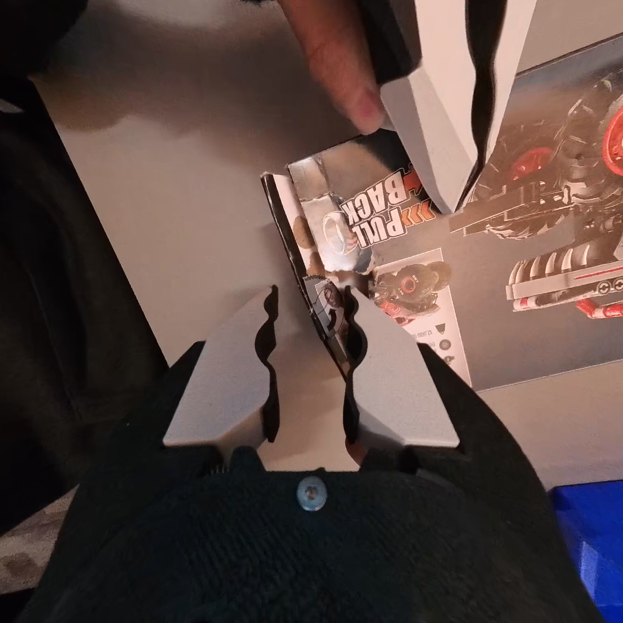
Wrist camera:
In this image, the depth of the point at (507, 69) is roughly 87 mm.
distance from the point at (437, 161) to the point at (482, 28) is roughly 37 mm
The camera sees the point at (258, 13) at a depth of 175 mm.
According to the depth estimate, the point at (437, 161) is 96 mm from the camera.
